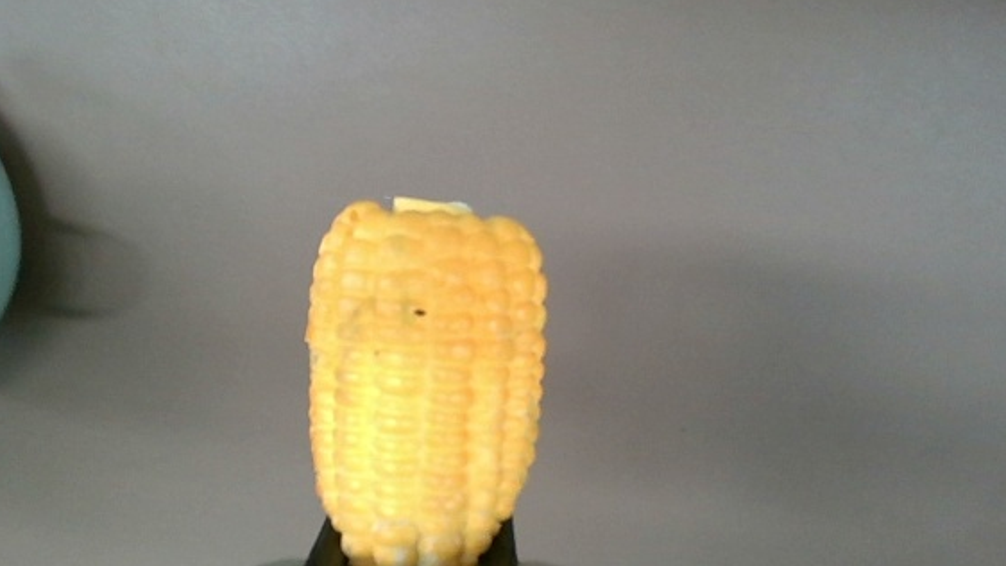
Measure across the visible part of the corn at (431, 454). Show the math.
Actual size ~ 4.0 cm
Endpoints: (314, 454), (532, 454)
Size in the image = 532 - 314 = 218 px
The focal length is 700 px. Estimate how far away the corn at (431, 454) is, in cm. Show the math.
Depth = focal length * actual size / size in the image = 700 * 4.0 / 218 = 12.8 cm
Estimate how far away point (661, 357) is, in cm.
50.2
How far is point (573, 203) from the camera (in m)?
0.48
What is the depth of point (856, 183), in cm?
46.3
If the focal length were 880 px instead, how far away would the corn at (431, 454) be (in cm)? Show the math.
Depth = focal length * actual size / size in the image = 880 * 4.0 / 218 = 16.1 cm
